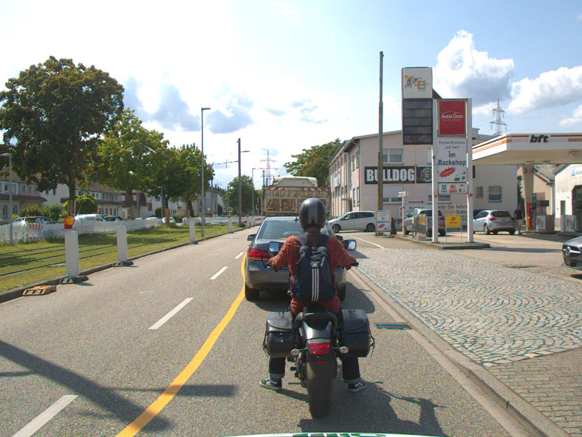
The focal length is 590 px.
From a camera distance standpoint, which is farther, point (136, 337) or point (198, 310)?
point (198, 310)

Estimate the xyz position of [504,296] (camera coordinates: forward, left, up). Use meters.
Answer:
(10.14, -3.73, -1.30)

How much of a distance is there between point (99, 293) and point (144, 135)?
47355mm

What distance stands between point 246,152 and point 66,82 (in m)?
32.8

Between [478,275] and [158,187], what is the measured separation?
183 ft

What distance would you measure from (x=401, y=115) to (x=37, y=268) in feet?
51.7

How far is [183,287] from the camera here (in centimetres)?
1271

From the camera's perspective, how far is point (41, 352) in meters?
6.75

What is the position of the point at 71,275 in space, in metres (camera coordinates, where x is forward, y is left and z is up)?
(14.45, 5.35, -1.33)

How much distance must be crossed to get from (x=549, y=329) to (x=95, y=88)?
3732cm

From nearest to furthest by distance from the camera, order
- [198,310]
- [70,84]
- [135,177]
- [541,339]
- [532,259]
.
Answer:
[541,339] → [198,310] → [532,259] → [70,84] → [135,177]

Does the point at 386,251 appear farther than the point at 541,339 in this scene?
Yes

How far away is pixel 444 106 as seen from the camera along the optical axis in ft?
83.4

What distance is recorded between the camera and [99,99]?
41.9m

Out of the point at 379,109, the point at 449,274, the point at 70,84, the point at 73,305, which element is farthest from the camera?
the point at 70,84

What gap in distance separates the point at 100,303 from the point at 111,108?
116 ft

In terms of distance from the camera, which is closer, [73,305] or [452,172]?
[73,305]

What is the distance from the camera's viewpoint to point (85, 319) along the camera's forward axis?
9.00 m

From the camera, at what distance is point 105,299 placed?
439 inches

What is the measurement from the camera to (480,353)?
634cm

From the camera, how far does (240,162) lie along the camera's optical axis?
7001cm

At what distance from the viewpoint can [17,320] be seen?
9346 millimetres

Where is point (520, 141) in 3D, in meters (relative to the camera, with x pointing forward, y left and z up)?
(28.26, -11.17, 3.55)
